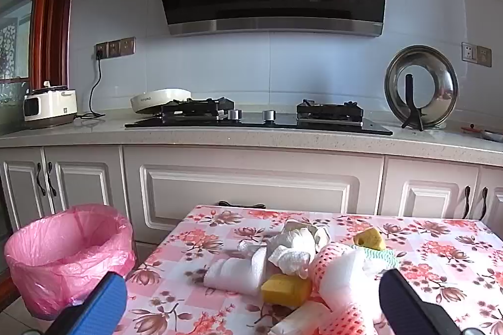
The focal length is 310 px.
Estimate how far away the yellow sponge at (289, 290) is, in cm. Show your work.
True size ≈ 7.0 cm
Opposite edges: (261, 285), (309, 295)
Size in the image = √((309 − 261)² + (295 − 285)²) = 49 px
Distance = focal length × true size ÷ size in the image = 310 × 7.0 ÷ 49 = 44.3 cm
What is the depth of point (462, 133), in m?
0.943
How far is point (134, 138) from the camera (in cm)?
80.2
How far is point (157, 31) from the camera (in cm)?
126.3
